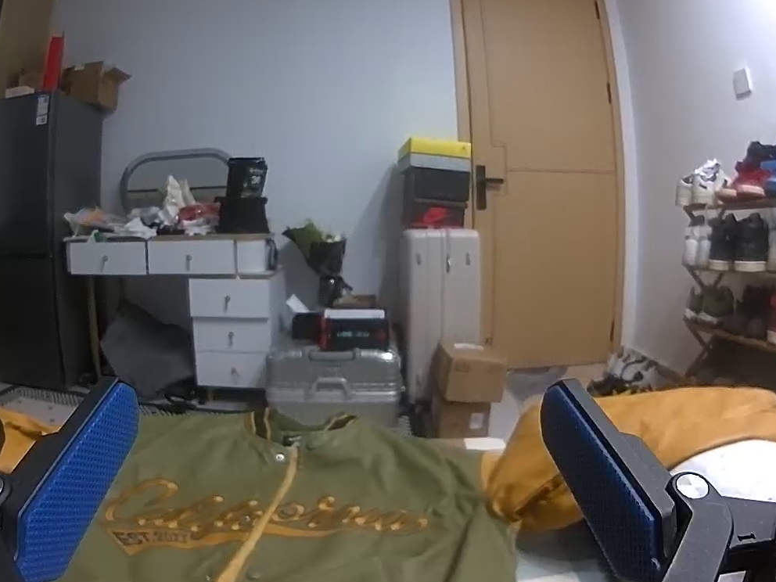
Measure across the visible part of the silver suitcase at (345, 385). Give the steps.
True span ≈ 44.9 cm
Endpoints: (267, 381), (401, 389)
Apparent span = sqrt((401 - 267)^2 + (389 - 381)^2) = 134 px
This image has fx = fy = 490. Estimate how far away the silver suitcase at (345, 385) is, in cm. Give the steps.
Depth = focal length * true span / apparent span = 490 * 44.9 / 134 = 164.2 cm
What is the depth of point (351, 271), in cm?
224.2
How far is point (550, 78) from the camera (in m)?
2.164
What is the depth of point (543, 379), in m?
2.039
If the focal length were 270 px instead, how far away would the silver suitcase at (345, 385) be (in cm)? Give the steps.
Depth = focal length * true span / apparent span = 270 * 44.9 / 134 = 90.5 cm
